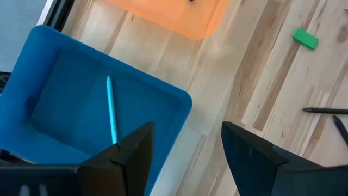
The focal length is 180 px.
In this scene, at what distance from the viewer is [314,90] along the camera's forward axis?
32.2 centimetres

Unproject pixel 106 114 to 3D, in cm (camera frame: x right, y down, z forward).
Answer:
(-12.4, 2.6, 31.7)

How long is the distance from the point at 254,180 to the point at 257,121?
0.27 meters

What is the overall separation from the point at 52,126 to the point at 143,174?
1.024 ft

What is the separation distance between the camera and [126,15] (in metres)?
0.32

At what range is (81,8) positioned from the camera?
0.32 metres

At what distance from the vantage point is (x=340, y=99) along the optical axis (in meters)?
0.32

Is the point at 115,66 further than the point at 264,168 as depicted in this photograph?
Yes

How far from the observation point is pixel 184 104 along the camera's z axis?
274mm

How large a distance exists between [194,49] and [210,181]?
0.795ft

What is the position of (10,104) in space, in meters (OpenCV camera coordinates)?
(-0.253, 0.008, 0.268)

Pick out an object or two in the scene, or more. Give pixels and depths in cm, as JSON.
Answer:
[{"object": "light blue stick", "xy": [111, 109], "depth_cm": 31.0}]

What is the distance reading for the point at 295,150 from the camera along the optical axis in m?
0.32

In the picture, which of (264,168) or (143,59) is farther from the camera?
(143,59)

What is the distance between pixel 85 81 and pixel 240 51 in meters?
0.29

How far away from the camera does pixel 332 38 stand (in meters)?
0.32

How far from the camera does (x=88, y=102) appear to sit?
31.6 centimetres
